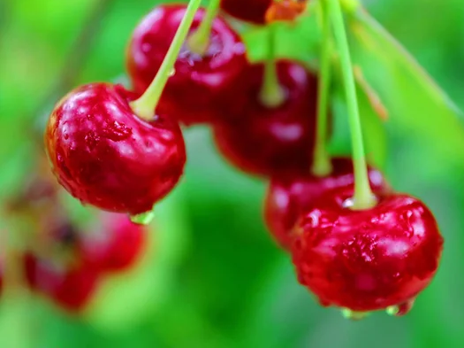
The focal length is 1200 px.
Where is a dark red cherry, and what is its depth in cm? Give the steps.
Location: (368, 251)
Endpoints: (293, 252), (440, 249)
Apparent span = sqrt((440 - 293)^2 + (252 - 249)^2) = 147 px
Actual span ≈ 2.1 cm
Distance = focal length * actual span / apparent span = 1200 * 2.1 / 147 = 17.1 cm
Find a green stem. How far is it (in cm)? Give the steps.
Location: (323, 100)
Endpoints: (321, 174), (323, 1)
Apparent span = sqrt((323 - 321)^2 + (174 - 1)^2) = 173 px
Actual span ≈ 2.8 cm
Distance = focal length * actual span / apparent span = 1200 * 2.8 / 173 = 19.4 cm
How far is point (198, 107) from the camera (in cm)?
18.5
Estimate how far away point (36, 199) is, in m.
0.276
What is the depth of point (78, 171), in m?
0.165
